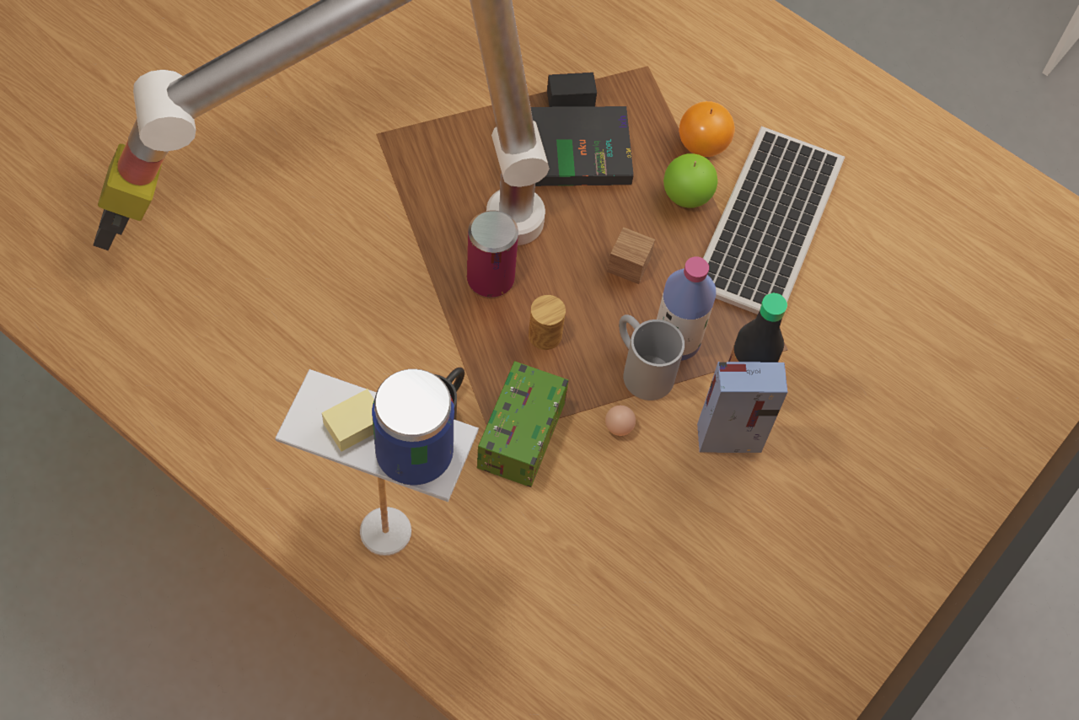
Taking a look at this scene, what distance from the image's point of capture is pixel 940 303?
210.6 centimetres

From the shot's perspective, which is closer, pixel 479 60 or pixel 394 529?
pixel 394 529

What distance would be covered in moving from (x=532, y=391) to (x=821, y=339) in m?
0.425

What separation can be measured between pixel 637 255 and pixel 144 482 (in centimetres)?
127.8

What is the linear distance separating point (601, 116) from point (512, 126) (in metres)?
0.335

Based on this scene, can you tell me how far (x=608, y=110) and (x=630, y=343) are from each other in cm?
39.3

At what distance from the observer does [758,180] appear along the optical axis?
2.171 meters

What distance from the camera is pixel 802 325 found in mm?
2076

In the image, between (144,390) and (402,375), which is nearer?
(402,375)

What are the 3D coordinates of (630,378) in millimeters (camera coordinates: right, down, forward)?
(119, 25, 1986)

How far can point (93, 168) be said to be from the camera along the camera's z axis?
213.4cm

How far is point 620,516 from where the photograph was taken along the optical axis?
6.314ft

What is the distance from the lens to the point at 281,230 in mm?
2102

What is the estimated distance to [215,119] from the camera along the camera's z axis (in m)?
2.187

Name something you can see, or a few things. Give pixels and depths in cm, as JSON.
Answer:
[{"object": "ball", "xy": [620, 420], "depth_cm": 194.8}, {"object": "jar", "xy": [413, 427], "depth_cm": 151.9}]

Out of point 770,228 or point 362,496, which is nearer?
point 362,496

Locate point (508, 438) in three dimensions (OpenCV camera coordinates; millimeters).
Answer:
(-39, 99, 1892)

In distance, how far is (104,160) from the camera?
214.1 cm
